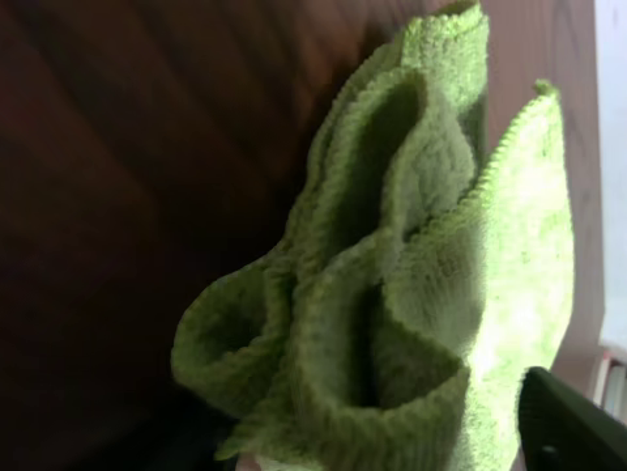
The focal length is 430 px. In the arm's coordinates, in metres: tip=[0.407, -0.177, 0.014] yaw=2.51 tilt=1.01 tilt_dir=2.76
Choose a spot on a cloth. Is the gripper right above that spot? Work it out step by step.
Cloth: pixel (361, 344)
Where the gripper would land: (287, 352)
Error right in the picture ≈ -0.012 m (measured in the arm's xy plane; from this camera angle, the point appears right of the landing spot)
Error up in the picture ≈ 0.018 m
Picture right, in the arm's axes = (cos(yaw), sin(yaw)) = (cos(2.51), sin(2.51)) = (-0.807, 0.590)
Picture up, in the arm's axes = (-sin(yaw), cos(yaw)) = (-0.590, -0.807)
Move = error right × picture right + error up × picture up = -0.012 × (-0.807, 0.590) + 0.018 × (-0.590, -0.807) = (-0.001, -0.022) m
New position = tip + move = (0.407, -0.177) + (-0.001, -0.022) = (0.406, -0.199) m
Length of the move = √((-0.001)² + (-0.022)²) = 0.022 m
Lined up (within 0.02 m)? 0.022 ≥ 0.02, so no
